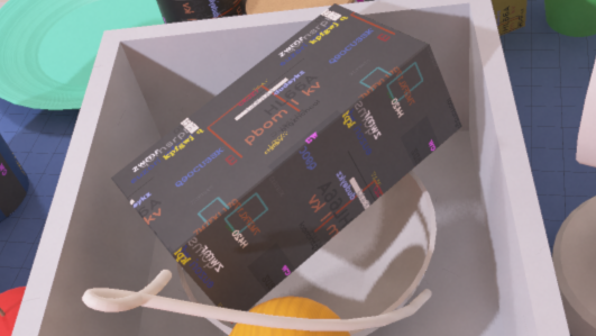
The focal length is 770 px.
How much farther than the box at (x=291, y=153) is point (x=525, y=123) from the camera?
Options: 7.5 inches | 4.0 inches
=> 7.5 inches
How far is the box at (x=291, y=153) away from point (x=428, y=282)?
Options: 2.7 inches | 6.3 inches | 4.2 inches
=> 6.3 inches
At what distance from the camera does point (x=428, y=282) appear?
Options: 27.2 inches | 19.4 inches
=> 19.4 inches
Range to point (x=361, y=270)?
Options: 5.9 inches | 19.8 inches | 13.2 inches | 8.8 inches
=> 19.8 inches
